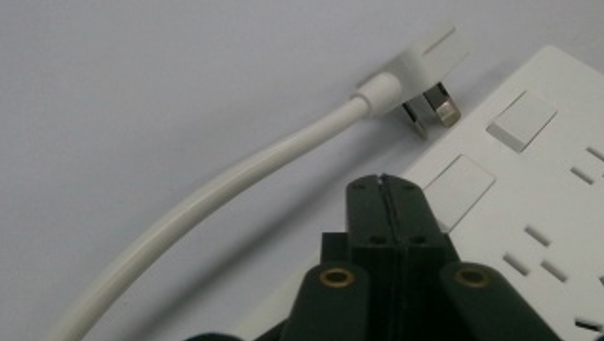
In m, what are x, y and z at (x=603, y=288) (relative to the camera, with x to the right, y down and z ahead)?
(0.084, 0.033, 0.107)

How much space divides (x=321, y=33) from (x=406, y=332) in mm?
159

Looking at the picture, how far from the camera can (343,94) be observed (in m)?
0.18

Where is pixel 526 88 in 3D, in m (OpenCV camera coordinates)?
(0.085, -0.031, 0.151)

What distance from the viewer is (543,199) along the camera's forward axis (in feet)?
0.40

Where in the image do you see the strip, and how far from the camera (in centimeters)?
(591,218), 11.9 centimeters

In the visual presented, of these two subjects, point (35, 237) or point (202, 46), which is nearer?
point (35, 237)

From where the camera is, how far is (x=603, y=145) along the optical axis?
0.14 m

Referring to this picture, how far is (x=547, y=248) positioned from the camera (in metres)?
0.11

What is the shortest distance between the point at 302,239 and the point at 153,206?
5.3cm

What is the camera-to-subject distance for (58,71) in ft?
0.60

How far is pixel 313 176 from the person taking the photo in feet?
0.51

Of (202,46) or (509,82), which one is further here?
(202,46)

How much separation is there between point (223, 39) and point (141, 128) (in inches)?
2.38

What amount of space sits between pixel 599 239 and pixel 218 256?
0.389ft

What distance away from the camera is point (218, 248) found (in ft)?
0.45

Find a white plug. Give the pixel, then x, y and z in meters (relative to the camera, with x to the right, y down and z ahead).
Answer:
(423, 69), at (0.042, -0.035, 0.141)

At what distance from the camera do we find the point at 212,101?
0.18 m

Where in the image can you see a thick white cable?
(220, 189)

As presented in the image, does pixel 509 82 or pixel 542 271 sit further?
pixel 509 82
